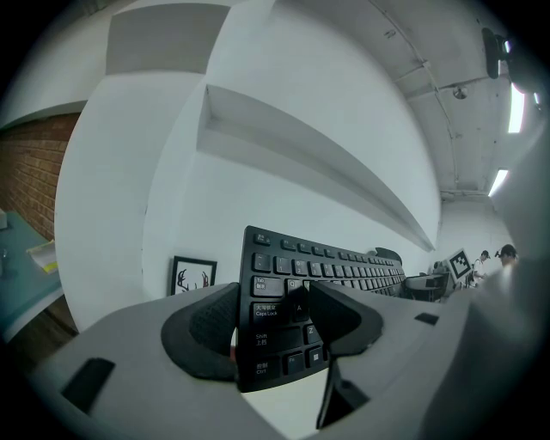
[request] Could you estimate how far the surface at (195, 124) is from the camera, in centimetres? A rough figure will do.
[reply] approx. 41cm
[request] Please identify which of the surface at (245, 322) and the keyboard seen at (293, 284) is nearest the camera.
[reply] the surface at (245, 322)
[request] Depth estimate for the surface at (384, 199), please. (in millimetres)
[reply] approx. 958mm
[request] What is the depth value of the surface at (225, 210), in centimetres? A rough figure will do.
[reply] approx. 51cm
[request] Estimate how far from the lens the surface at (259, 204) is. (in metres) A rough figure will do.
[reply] approx. 0.57m
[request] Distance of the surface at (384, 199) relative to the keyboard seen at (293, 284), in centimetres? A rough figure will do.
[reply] approx. 130cm
